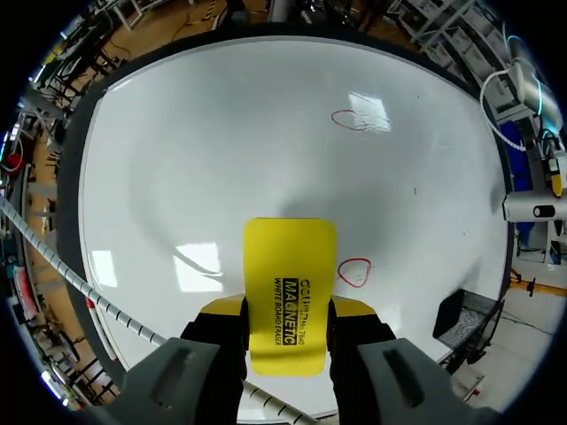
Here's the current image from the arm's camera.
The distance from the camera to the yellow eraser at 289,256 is 8.9 centimeters.
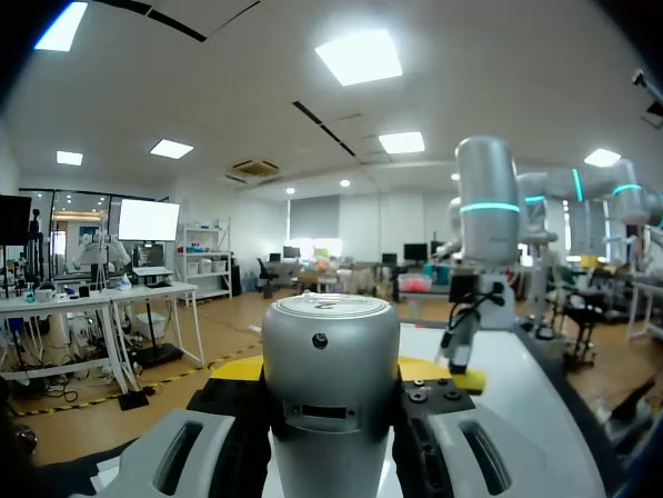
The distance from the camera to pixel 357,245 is 519.6 centimeters.
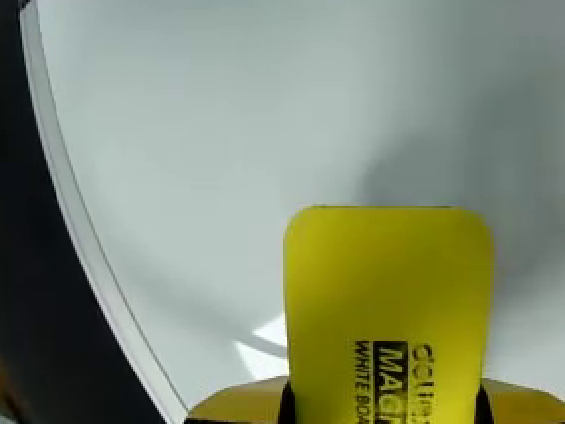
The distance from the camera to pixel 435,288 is 8.4 centimeters.
